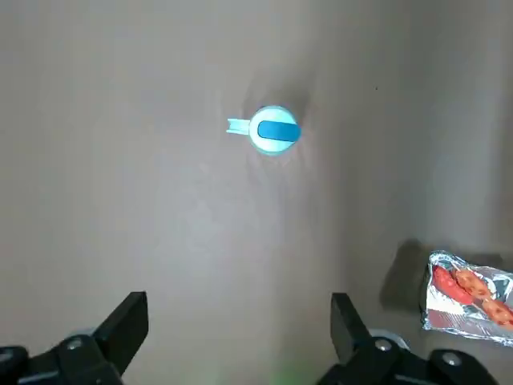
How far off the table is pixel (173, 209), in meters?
0.000
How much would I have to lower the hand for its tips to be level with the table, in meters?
0.449
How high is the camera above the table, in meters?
0.593
